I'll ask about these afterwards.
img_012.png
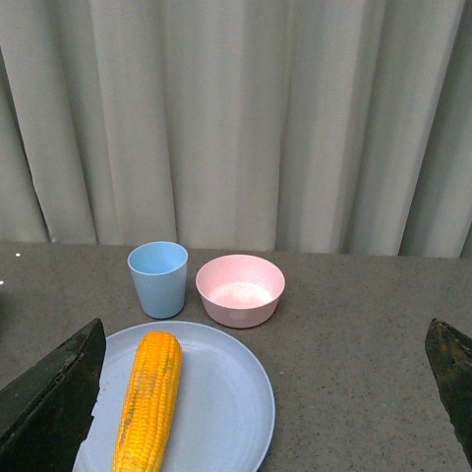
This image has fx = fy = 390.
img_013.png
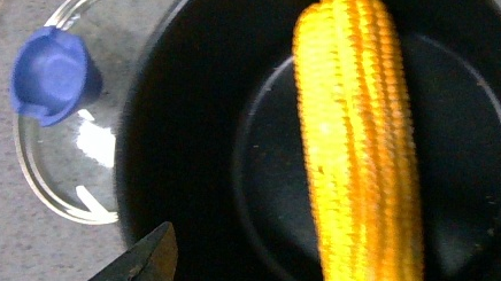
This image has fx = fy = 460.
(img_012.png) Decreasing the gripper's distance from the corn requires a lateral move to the left.
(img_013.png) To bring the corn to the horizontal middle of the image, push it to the left.
